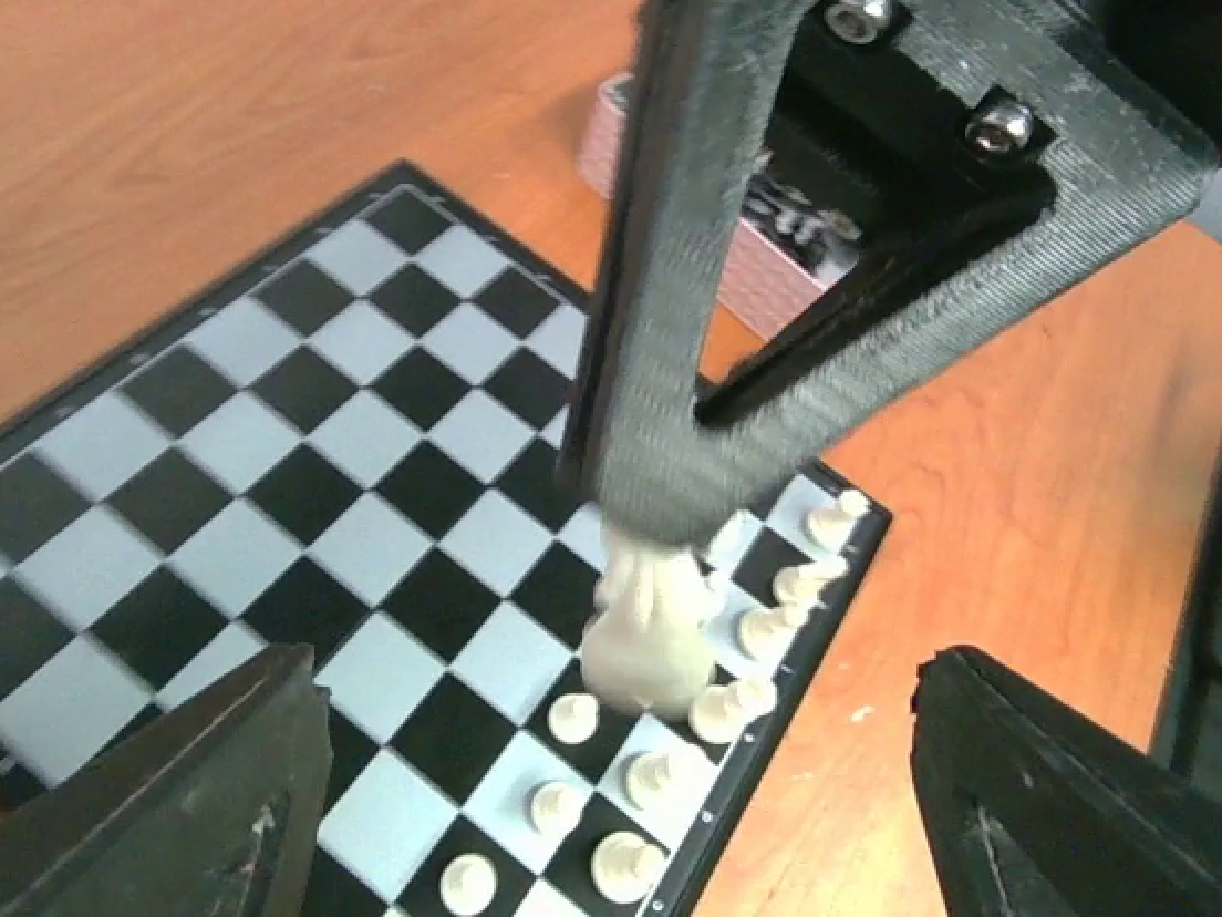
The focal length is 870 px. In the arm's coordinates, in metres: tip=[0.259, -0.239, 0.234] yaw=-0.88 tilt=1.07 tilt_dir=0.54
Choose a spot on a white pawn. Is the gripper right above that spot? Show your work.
White pawn: at (722, 707)
Where the gripper would land: (440, 882)
Gap right in the image ~ 0.094 m
Gap up in the image ~ 0.059 m
Image right, in the arm's axes = (cos(yaw), sin(yaw)) = (cos(-0.88), sin(-0.88)) = (0.637, -0.771)
Image up, in the arm's axes = (-sin(yaw), cos(yaw)) = (0.771, 0.637)
Move = gap right * image right + gap up * image up = 0.094 * (0.637, -0.771) + 0.059 * (0.771, 0.637) = (0.105, -0.035) m
Goal = tip + move = (0.259, -0.239) + (0.105, -0.035) = (0.364, -0.274) m
Distance to move = sqrt(0.105**2 + (-0.035)**2) = 0.111 m
Lined up (within 0.02 m)? 0.111 >= 0.02, so no
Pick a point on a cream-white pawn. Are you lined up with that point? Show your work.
Cream-white pawn: at (629, 862)
Where the gripper would land: (440, 882)
Gap right in the image ~ 0.058 m
Gap up in the image ~ 0.007 m
Image right, in the arm's axes = (cos(yaw), sin(yaw)) = (cos(-0.88), sin(-0.88)) = (0.637, -0.771)
Image up, in the arm's axes = (-sin(yaw), cos(yaw)) = (0.771, 0.637)
Move = gap right * image right + gap up * image up = 0.058 * (0.637, -0.771) + 0.007 * (0.771, 0.637) = (0.042, -0.040) m
Goal = tip + move = (0.259, -0.239) + (0.042, -0.040) = (0.301, -0.279) m
Distance to move = sqrt(0.042**2 + (-0.040)**2) = 0.058 m
Lined up (within 0.02 m)? 0.058 >= 0.02, so no
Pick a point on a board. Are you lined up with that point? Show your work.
Board: at (311, 461)
Where the gripper would land: (440, 882)
Gap right in the image ~ -0.063 m
Gap up in the image ~ 0.134 m
Image right, in the arm's axes = (cos(yaw), sin(yaw)) = (cos(-0.88), sin(-0.88)) = (0.637, -0.771)
Image up, in the arm's axes = (-sin(yaw), cos(yaw)) = (0.771, 0.637)
Move = gap right * image right + gap up * image up = -0.063 * (0.637, -0.771) + 0.134 * (0.771, 0.637) = (0.063, 0.134) m
Goal = tip + move = (0.259, -0.239) + (0.063, 0.134) = (0.322, -0.105) m
Distance to move = sqrt(0.063**2 + 0.134**2) = 0.148 m
Lined up (within 0.02 m)? 0.148 >= 0.02, so no
